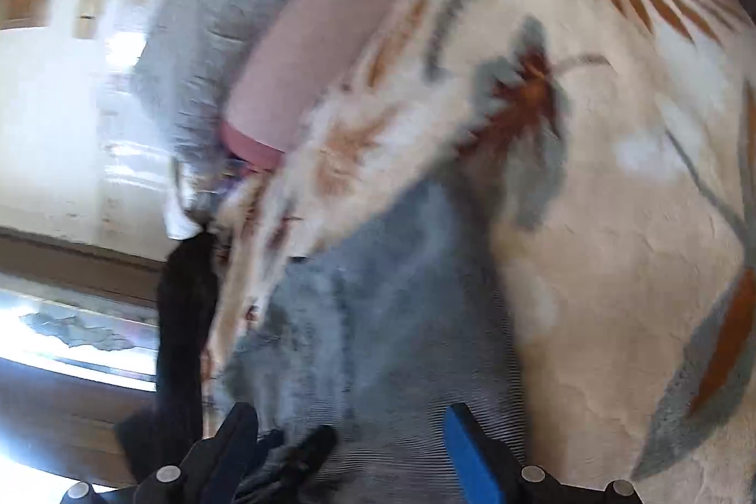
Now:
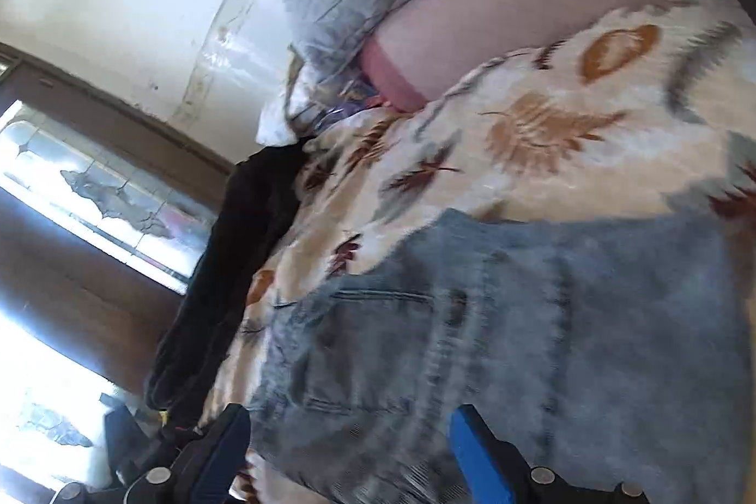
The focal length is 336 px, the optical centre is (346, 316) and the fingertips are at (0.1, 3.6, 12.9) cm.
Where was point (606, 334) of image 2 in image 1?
[372, 316]
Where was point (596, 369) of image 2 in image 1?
[369, 349]
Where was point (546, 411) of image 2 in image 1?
[346, 392]
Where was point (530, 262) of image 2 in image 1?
[321, 283]
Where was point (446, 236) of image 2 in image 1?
[289, 281]
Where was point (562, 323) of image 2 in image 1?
[344, 322]
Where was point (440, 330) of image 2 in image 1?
[293, 356]
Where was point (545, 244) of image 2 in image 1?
[330, 263]
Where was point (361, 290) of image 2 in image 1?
[249, 345]
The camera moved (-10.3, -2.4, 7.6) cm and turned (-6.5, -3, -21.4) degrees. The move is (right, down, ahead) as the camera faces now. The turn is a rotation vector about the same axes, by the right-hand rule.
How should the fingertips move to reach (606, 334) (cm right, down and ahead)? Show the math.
Match in image 1: (372, 316)
Lens distortion: too large to triangulate
Estimated depth ≈ 12.8 cm
Right of the camera ≈ 12.7 cm
Down from the camera ≈ 0.9 cm
From the fingertips = (right, down, depth) − fingertips = (12.7, 0.9, 12.8) − (0.1, 3.6, 12.9) = (12.6, -2.7, -0.1) cm
If I closed now, would that point be between the fingertips? no
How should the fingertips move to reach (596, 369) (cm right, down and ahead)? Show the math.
Match in image 1: (369, 349)
Lens distortion: too large to triangulate
Estimated depth ≈ 12.7 cm
Right of the camera ≈ 12.0 cm
Down from the camera ≈ 2.5 cm
From the fingertips = (right, down, depth) − fingertips = (12.0, 2.5, 12.7) − (0.1, 3.6, 12.9) = (11.9, -1.1, -0.2) cm
If I closed now, would that point be between the fingertips? no
